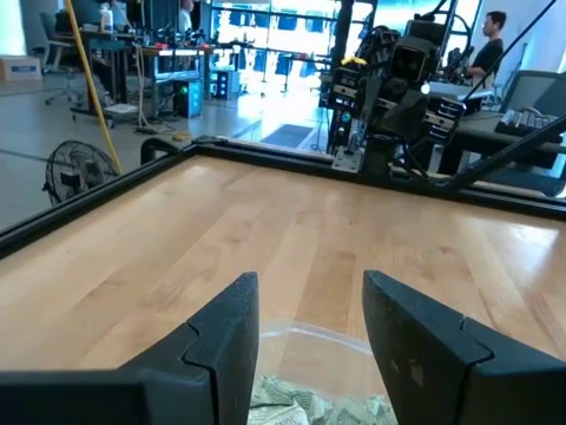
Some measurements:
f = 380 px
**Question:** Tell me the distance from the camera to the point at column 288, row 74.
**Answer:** 5.01 m from the camera.

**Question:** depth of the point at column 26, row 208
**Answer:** I'd say 2.56 m.

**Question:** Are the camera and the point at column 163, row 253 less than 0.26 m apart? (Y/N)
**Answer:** N

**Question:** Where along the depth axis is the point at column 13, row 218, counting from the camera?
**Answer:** Roughly 2.42 m.

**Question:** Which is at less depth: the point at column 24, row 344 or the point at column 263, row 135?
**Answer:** It's the point at column 24, row 344.

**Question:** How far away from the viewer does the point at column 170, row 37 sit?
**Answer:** Looks like 4.85 m.

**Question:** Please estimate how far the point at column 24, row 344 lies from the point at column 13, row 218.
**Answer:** Straight line: 2.64 m.

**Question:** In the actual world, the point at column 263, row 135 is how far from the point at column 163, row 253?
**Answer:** Straight line: 4.06 m.

